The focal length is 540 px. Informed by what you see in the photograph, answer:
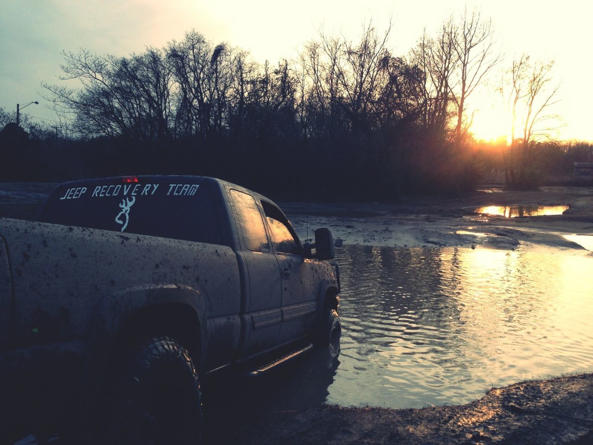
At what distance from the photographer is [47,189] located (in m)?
33.4

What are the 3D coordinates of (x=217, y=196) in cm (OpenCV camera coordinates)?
(-61, -20, 419)

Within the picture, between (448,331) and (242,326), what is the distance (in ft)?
14.9

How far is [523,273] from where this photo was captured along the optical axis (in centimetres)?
1323

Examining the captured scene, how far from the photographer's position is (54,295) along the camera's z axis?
2.45 metres

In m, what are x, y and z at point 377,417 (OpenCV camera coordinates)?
(0.66, 1.58, 4.36)

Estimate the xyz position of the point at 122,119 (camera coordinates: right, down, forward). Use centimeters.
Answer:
(-1297, -765, 4025)

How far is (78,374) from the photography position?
2.54 metres

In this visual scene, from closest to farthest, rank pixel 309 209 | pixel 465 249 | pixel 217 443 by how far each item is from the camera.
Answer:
1. pixel 217 443
2. pixel 465 249
3. pixel 309 209

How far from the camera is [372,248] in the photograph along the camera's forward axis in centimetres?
1812

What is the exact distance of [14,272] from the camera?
226 centimetres

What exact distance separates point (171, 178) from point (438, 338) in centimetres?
460

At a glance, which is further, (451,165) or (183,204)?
(451,165)

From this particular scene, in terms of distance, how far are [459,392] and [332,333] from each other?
183 cm

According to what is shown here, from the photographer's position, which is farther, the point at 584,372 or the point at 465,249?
the point at 465,249

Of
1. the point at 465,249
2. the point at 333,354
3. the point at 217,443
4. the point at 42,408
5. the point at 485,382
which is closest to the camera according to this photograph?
the point at 42,408

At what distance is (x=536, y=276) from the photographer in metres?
12.8

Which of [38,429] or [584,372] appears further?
[584,372]

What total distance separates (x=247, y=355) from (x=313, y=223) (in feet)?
63.9

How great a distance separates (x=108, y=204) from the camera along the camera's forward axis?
4.36 meters

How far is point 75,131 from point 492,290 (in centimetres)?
3499

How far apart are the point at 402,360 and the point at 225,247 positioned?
3.32 meters

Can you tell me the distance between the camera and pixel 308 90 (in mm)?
49031
